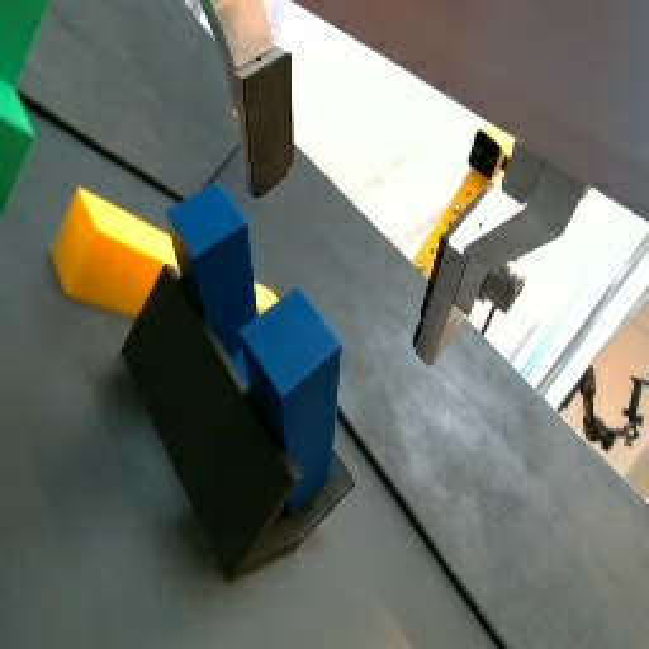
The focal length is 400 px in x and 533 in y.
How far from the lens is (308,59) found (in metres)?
0.659

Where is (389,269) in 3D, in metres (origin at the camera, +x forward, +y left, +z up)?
(0.520, -0.094, 0.056)

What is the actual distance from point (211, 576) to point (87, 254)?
14.8 centimetres

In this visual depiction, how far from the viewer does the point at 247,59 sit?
13.6 centimetres

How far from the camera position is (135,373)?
0.719 feet

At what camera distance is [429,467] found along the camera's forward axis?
0.387 metres

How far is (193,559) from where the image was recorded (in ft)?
0.554

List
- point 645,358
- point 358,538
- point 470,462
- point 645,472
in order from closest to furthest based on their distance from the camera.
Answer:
point 358,538
point 470,462
point 645,472
point 645,358

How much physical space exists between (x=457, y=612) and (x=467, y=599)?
32mm

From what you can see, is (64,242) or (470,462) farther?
(470,462)

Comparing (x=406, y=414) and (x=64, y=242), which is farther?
(x=406, y=414)

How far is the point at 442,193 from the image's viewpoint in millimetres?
607

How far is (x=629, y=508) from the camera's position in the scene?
0.386 meters

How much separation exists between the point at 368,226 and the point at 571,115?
19.98 inches

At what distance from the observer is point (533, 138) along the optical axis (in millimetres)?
65

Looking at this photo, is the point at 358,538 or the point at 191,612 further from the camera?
the point at 358,538

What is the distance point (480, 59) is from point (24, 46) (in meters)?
0.282

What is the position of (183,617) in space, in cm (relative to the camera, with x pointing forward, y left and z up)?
(14.8, 5.0, -8.2)

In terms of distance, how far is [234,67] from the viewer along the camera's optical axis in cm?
13.4

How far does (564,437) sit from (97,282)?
0.448 meters

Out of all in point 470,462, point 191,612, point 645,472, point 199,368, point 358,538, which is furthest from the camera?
point 645,472

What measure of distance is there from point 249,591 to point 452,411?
0.300 metres

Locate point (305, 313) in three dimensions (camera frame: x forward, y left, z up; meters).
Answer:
(0.165, 0.005, 0.004)
